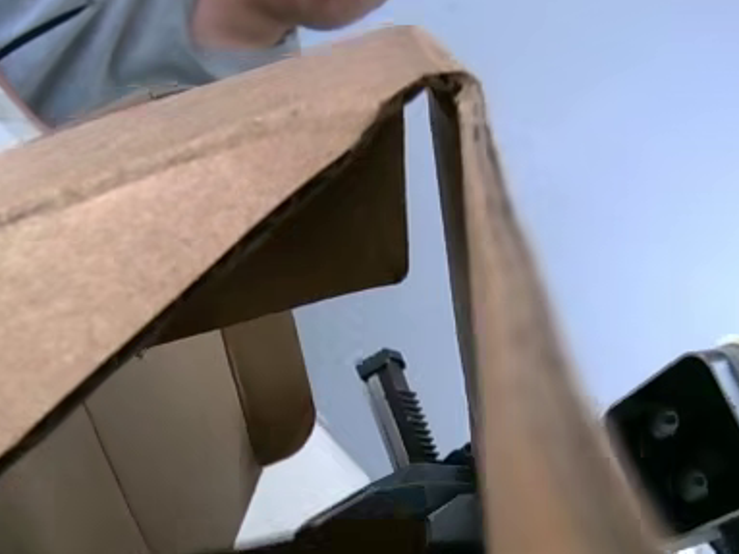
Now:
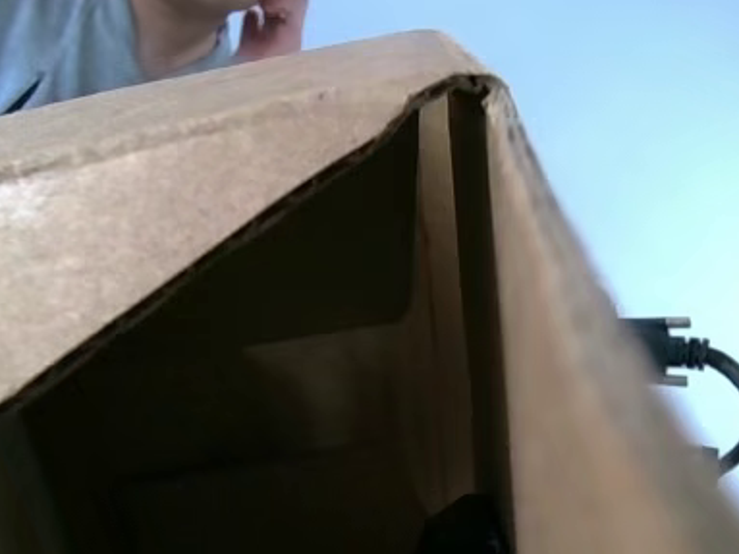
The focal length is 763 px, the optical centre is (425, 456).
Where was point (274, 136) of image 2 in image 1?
moved
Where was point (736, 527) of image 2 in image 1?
on the gripper
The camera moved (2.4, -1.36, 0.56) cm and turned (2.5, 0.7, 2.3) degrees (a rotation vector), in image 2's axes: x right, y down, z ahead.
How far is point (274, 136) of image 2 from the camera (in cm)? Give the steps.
Match in image 1: it moved, so can't triangulate
Depth by eye ≈ 5.7 cm
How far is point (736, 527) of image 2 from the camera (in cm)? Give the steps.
Match in image 1: it moves with the camera, so can't triangulate
Depth by eye ≈ 5.1 cm
